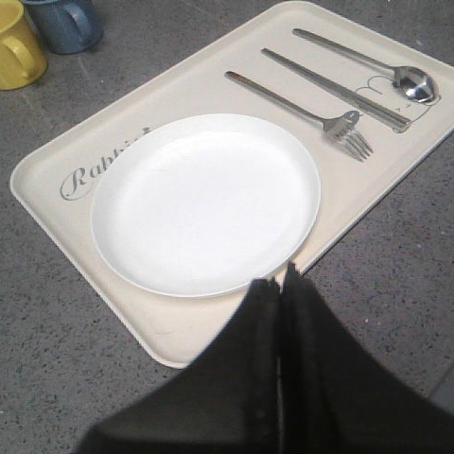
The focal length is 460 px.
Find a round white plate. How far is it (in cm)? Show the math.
Position in the image: (205, 205)
Endpoints: (93, 205), (318, 205)
Span in the image = 318 - 93 = 225 px
True span ≈ 18.1 cm
Distance from the camera = focal length · true span / span in the image = 460 · 18.1 / 225 = 37.0 cm
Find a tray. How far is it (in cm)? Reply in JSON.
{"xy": [54, 180], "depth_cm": 41.8}
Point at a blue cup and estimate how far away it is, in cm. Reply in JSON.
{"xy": [69, 26], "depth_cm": 50.8}
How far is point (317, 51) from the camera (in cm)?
50.7
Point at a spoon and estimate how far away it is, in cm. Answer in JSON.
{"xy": [418, 87], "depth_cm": 45.0}
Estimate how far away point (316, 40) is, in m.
0.515
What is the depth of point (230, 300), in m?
0.335
